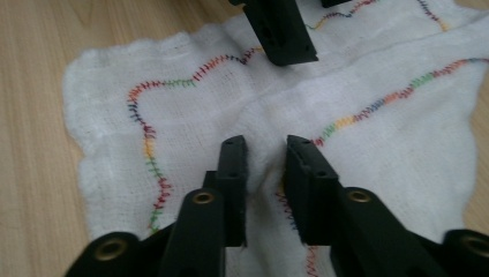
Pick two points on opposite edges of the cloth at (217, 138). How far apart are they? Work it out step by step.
Real span ≈ 18.7 cm
Edge pixels: (75, 138), (473, 138)
Span in pixels = 473 - 75 = 398 px
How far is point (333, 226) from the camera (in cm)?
7.0
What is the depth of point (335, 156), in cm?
9.9
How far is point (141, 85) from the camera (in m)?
0.128
